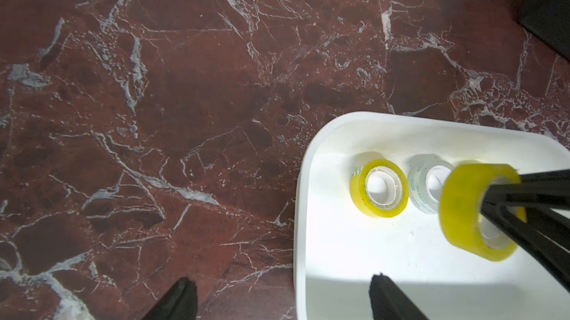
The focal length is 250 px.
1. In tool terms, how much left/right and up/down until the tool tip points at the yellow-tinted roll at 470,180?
Right: 10.4 centimeters, then up: 0.8 centimeters
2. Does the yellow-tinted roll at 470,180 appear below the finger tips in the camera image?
No
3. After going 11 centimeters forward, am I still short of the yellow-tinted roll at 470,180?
No
